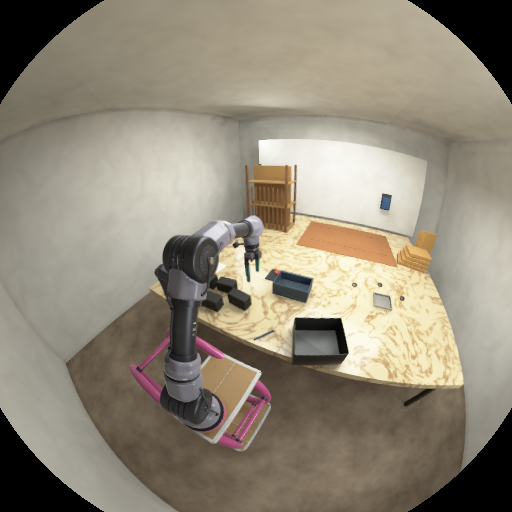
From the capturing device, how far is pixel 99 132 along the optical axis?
3.899ft

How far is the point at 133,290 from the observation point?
225.9cm

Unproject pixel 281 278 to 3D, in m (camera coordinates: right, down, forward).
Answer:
(0.232, 0.205, 1.612)

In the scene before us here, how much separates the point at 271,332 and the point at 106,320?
2.40 m

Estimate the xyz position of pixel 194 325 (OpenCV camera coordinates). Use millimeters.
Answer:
(-145, 164, 385)

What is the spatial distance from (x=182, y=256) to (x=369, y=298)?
156.4cm

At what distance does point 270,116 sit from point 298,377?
455.8 centimetres

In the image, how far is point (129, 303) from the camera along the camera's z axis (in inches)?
86.93

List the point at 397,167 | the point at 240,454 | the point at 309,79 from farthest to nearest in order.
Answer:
the point at 397,167
the point at 309,79
the point at 240,454

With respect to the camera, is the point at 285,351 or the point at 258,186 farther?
the point at 258,186

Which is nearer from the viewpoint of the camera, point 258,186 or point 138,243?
point 138,243

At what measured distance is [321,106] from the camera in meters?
2.14

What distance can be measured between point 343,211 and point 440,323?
2502mm

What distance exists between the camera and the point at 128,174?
1796 millimetres

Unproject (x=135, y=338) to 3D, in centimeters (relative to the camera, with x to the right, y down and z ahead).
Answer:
(-154.1, 105.5, 176.4)

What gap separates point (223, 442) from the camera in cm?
45.6

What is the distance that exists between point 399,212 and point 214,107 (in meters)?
3.71

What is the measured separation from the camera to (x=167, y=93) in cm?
134.1

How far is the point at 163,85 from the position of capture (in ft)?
3.65

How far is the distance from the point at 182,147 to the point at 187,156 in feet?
0.64

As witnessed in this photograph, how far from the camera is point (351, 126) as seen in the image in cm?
251.3

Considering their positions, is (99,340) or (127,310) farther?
(127,310)

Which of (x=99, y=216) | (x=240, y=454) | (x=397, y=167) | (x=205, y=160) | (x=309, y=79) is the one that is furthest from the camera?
(x=205, y=160)
